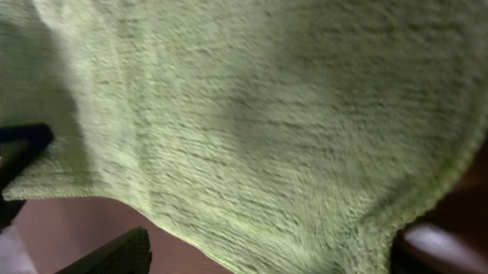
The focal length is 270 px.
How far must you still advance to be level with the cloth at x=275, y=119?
Still 2.4 cm.
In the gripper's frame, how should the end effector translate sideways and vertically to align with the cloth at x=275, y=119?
Move the gripper 0.8 cm right and 3.9 cm up.
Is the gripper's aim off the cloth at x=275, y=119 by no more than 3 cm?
No.
